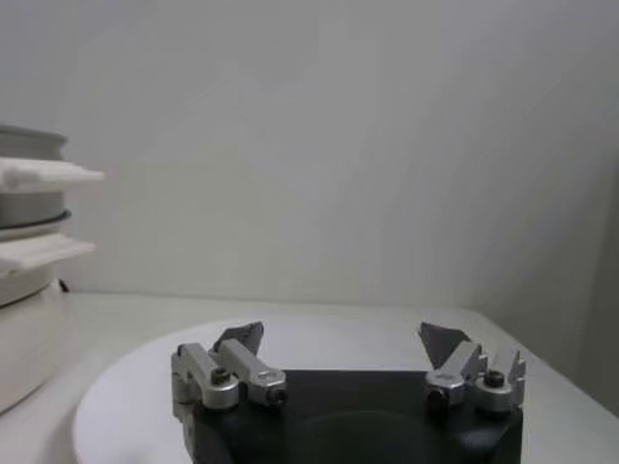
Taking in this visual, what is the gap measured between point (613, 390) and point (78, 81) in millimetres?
997

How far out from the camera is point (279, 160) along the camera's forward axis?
61.6cm

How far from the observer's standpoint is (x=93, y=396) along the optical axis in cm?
31.4

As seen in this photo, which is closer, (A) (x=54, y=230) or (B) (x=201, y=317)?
(A) (x=54, y=230)

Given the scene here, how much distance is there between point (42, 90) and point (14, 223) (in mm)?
400

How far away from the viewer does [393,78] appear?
59.6cm

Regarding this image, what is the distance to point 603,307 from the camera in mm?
666

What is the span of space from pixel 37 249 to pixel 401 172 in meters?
0.47

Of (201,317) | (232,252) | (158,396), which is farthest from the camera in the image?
(232,252)

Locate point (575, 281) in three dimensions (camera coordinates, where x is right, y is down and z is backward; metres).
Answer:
(0.436, 0.081, -0.657)

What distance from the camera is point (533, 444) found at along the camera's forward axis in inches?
12.40

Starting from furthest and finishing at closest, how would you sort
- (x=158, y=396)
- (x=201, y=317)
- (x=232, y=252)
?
(x=232, y=252) > (x=201, y=317) > (x=158, y=396)

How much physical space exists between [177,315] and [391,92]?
0.43 meters

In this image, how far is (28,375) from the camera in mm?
332

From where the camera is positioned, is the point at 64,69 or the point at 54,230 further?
the point at 64,69

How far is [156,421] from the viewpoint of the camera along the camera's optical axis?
0.31 metres

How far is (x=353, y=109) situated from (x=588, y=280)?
0.47m

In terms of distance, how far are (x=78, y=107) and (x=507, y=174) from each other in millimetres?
647

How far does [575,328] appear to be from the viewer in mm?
672

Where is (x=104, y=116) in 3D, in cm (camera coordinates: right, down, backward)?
(-30.0, -16.8, -61.0)

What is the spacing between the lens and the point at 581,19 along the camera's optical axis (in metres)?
0.58

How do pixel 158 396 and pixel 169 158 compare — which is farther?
pixel 169 158

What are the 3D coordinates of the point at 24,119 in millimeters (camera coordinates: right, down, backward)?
(-416, -165, -613)
